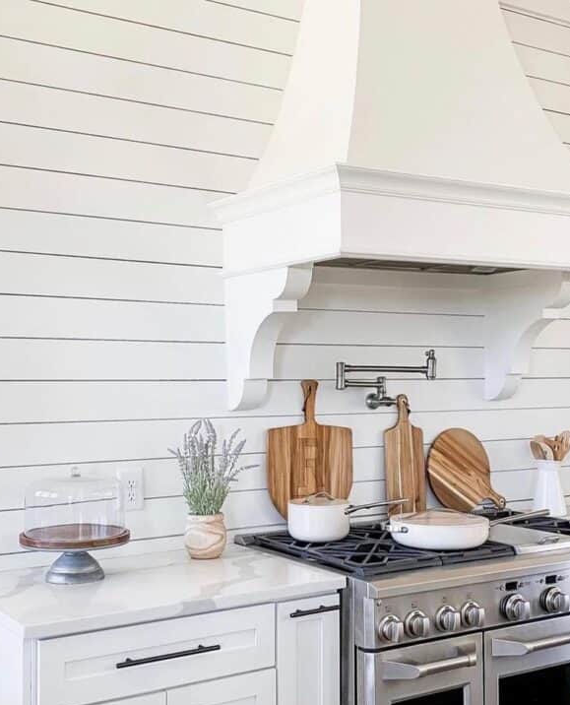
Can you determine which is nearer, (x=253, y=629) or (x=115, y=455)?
(x=253, y=629)

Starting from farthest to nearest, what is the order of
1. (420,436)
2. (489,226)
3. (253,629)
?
(420,436) → (489,226) → (253,629)

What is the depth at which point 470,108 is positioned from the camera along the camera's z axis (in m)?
2.75

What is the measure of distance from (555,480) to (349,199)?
4.88ft

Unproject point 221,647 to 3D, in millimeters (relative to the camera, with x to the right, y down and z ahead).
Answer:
(-145, 676, 2160)

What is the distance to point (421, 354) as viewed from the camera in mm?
3233

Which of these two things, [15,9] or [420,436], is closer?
[15,9]

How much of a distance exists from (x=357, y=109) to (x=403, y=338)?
0.90 meters

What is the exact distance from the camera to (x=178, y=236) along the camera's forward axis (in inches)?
108

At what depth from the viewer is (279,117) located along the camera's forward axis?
9.47 ft

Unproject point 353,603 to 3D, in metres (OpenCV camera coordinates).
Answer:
(0.17, 0.62, 2.33)

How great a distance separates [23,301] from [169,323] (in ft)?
1.39

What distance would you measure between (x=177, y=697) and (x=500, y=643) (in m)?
0.88

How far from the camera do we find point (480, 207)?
259 cm

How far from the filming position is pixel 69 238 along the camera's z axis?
102 inches

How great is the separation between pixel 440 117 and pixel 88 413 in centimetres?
127

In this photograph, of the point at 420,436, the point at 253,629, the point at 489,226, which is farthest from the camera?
the point at 420,436

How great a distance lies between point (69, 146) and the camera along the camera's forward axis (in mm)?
2591

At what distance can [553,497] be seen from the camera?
129 inches

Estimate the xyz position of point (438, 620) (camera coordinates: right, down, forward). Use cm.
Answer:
(39, 67, 236)

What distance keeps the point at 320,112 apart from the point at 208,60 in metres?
0.41

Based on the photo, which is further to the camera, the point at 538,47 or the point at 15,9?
the point at 538,47

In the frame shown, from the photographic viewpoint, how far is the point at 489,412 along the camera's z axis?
3377 millimetres
